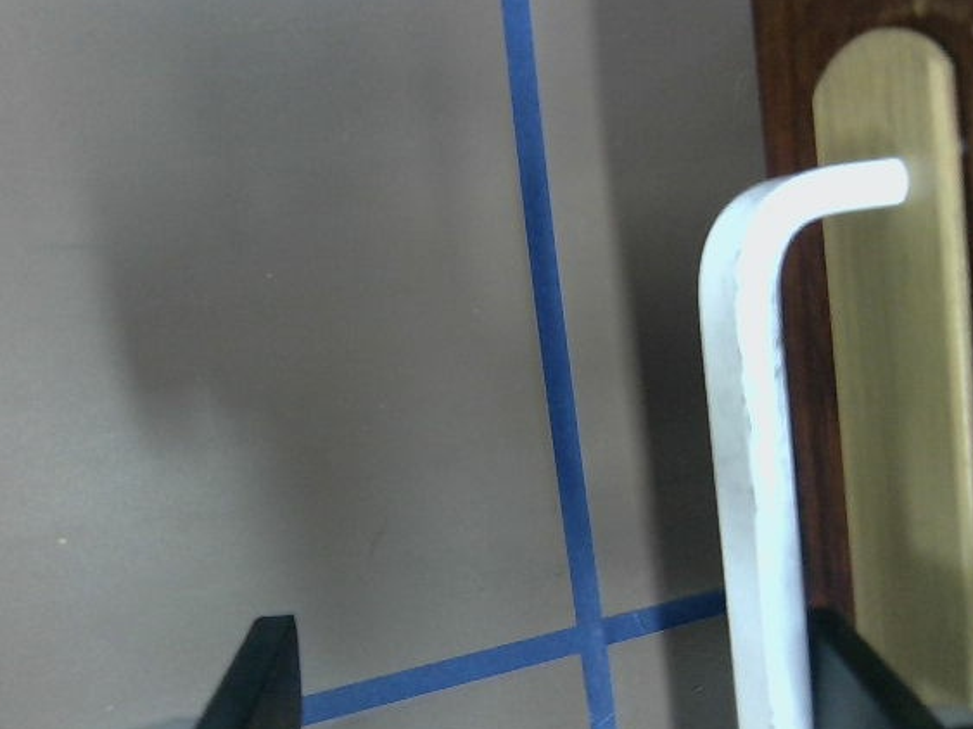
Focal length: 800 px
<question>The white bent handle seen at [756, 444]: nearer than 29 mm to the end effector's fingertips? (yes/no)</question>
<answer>no</answer>
